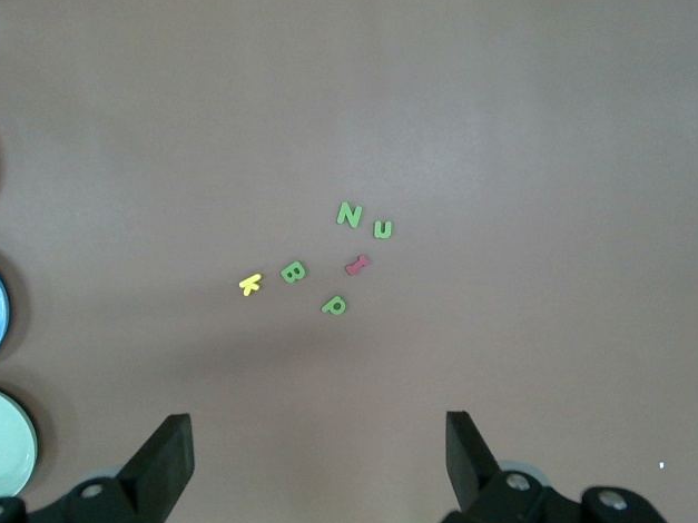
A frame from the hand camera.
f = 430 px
What's the as-the-crow-flies distance from the point at (471, 438) to the green group located at (349, 214), in centimetres? Roughly is fine. Write numbers in words.
Fifty-one centimetres.
What's the as-the-crow-flies distance from the point at (150, 163) to the point at (269, 124), in centimetres? Roughly is fine. Write numbers in words.
Eighteen centimetres.
What's the as-the-crow-flies distance from the point at (679, 437) to the point at (56, 111), in centimetres? Roughly is fine. Write numbers in words.
One hundred three centimetres.
What's the as-the-crow-flies distance from the point at (601, 303) to the point at (334, 198), in centimetres? Roughly is fine. Write numbers in words.
Forty-two centimetres.
Which is at a greater distance from the camera, the point at (150, 163) or the point at (471, 438)?
The point at (150, 163).
So how far away from us is the point at (679, 437) in this picture, in centimetres? Roughly is fine. Write numbers in words.
Sixty-four centimetres.
please estimate depth for the point at (334, 198)
[centimetres] Roughly is fine. Write numbers in words.
Sixty-one centimetres.
